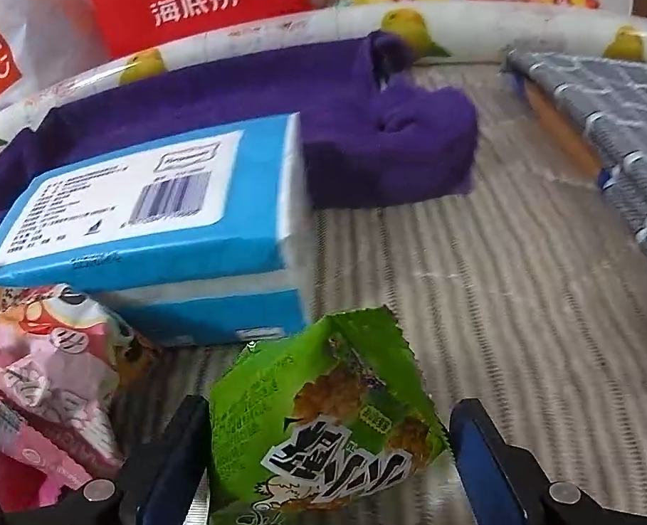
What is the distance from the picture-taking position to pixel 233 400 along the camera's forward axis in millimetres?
94

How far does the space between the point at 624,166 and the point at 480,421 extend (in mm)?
169

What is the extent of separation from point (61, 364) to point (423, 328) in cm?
13.0

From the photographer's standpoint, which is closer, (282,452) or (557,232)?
(282,452)

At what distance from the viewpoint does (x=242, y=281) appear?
0.15m

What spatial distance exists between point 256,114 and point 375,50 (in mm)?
109

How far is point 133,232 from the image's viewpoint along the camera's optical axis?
0.479 feet

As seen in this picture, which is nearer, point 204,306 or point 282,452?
point 282,452

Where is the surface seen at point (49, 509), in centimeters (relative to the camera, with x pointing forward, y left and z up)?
(6.4, 5.5, -4.8)

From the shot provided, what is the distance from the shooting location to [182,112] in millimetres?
365

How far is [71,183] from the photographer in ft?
0.60

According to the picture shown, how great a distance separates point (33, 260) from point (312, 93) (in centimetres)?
26.3

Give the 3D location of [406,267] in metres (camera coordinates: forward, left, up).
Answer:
(0.195, -0.037, -0.002)

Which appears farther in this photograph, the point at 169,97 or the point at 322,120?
the point at 169,97

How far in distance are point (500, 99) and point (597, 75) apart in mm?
86

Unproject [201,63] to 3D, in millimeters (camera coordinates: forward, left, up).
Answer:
(370, 114, 187)

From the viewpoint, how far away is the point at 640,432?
0.12 metres

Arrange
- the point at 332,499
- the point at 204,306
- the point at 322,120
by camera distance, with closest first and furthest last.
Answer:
the point at 332,499 → the point at 204,306 → the point at 322,120

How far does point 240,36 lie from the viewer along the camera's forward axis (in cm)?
36.1

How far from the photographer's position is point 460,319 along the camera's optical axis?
0.17 metres

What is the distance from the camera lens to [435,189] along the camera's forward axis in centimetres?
22.5

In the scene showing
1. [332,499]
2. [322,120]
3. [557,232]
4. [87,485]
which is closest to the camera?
[87,485]

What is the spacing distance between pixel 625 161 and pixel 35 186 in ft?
1.00
